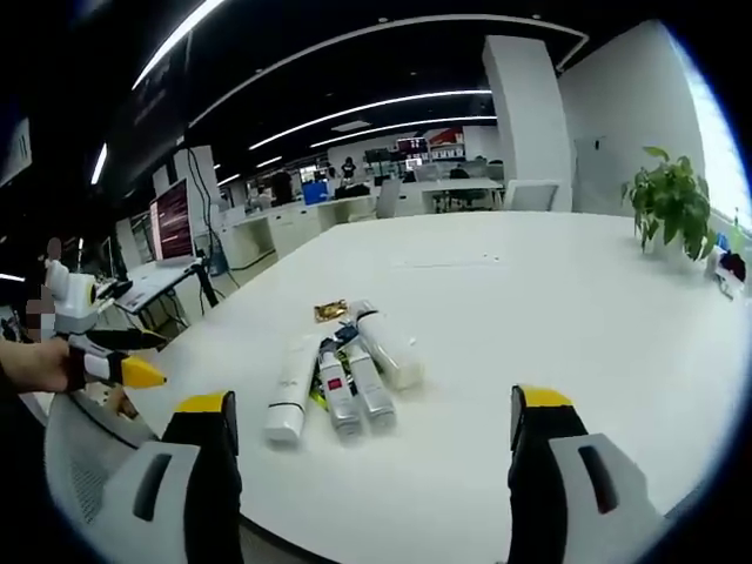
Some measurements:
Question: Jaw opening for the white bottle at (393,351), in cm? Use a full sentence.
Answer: The true width of the white bottle at (393,351) is 4.6 cm.

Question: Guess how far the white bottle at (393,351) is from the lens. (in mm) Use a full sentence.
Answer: In camera coordinates, the white bottle at (393,351) has a depth of 277 mm.

